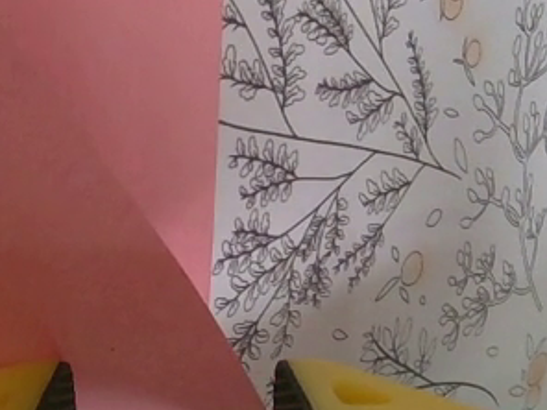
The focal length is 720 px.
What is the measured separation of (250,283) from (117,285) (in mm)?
50

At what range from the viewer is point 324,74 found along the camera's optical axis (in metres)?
0.146

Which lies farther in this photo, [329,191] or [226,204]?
[329,191]

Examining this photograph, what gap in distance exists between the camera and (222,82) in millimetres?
127

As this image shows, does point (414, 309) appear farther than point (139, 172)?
Yes

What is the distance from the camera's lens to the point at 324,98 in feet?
0.484

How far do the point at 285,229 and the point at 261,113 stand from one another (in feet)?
0.085

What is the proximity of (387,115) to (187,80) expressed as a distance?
0.060 m

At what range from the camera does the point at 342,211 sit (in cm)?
16.1

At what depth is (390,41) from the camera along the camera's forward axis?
15.9 cm

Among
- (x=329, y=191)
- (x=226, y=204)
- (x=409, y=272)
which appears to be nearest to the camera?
(x=226, y=204)

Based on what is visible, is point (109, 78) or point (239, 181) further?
point (239, 181)

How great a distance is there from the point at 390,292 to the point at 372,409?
10.4cm

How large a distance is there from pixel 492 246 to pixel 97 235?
0.479ft

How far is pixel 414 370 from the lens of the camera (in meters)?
0.199

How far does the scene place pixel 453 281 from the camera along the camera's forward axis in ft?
0.667

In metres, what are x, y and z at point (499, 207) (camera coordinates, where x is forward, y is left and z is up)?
(0.212, -0.062, 0.000)

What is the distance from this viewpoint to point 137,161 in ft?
0.376

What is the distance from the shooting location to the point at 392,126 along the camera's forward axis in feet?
0.546

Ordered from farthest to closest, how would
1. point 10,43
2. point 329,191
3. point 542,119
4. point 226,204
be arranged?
point 542,119 > point 329,191 > point 226,204 > point 10,43

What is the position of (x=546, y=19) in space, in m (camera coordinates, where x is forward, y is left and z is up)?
(0.206, -0.074, 0.051)

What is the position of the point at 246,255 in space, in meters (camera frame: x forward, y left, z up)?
(0.142, 0.006, -0.010)

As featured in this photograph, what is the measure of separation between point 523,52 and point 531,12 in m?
0.011
